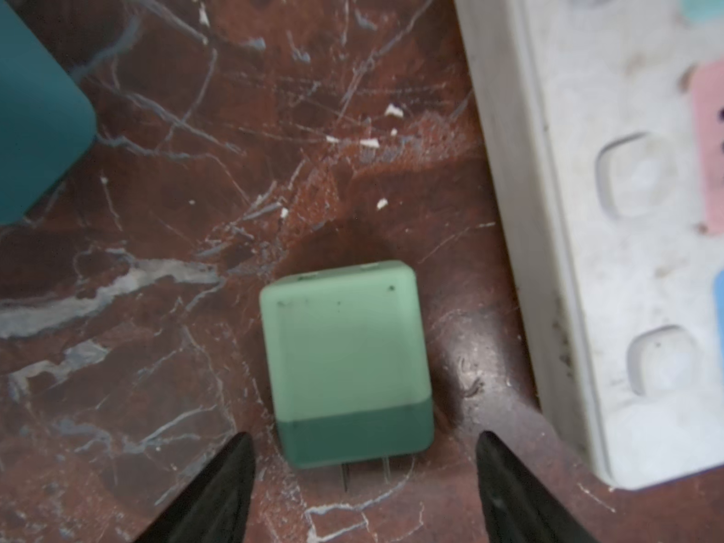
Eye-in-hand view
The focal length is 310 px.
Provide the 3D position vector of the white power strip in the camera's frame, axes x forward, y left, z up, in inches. (2.7, -2.0, 0.3)
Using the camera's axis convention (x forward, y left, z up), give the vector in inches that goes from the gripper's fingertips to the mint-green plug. (-0.5, 0.2, 1.2)
